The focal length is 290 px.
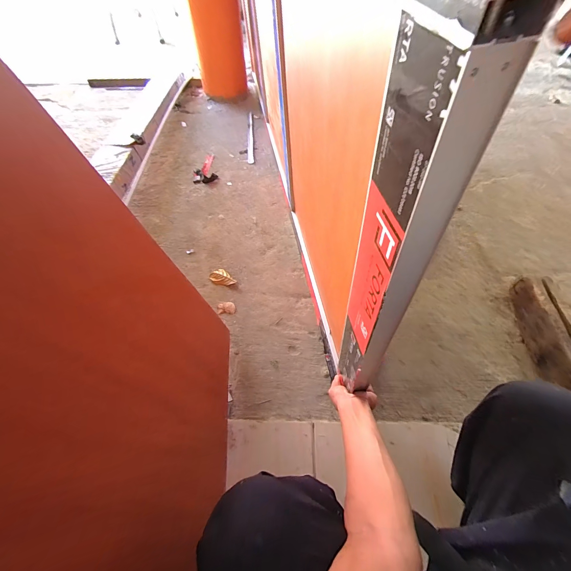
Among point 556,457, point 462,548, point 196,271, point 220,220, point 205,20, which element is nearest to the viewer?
point 556,457

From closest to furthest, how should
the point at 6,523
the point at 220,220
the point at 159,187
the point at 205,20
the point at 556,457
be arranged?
the point at 6,523, the point at 556,457, the point at 220,220, the point at 159,187, the point at 205,20

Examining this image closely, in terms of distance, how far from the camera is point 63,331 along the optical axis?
29.7cm

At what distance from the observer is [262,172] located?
1.28 meters

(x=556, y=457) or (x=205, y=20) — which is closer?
(x=556, y=457)

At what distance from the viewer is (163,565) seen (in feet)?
1.26

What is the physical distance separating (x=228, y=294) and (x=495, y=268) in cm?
88.2

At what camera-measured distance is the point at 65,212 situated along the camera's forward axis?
0.35m

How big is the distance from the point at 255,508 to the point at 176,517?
0.21m

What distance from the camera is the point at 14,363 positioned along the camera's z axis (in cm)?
21.7

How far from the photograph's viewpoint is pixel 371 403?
57.3cm

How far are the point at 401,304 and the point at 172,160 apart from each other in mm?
1309

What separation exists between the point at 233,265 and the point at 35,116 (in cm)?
65.5

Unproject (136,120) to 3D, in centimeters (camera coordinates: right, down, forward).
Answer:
(-74.3, -82.2, 145.1)

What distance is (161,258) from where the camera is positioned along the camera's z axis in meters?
0.53

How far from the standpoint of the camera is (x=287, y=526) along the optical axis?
0.30m

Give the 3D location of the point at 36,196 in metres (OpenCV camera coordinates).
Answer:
(-0.271, -0.096, 0.317)

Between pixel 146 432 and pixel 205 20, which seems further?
pixel 205 20

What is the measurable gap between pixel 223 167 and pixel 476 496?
1321 mm

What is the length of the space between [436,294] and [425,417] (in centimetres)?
36.2

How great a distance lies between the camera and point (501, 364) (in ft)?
2.54

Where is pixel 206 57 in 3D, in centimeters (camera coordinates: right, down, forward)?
(-42.1, -120.9, 154.6)

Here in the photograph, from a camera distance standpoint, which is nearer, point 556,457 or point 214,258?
point 556,457
